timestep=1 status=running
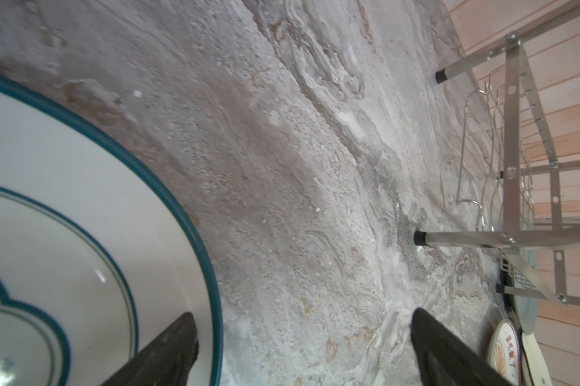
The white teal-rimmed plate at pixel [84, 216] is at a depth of 3.6 inches.
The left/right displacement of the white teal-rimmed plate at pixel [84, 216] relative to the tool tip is 3.6 inches to the left.
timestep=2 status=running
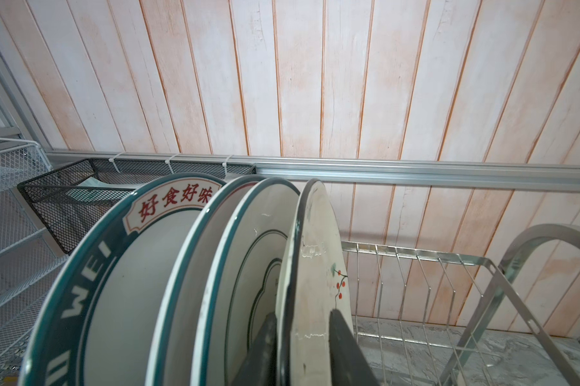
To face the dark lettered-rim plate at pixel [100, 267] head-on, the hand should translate 4.1 inches to the left and 0.3 inches up.
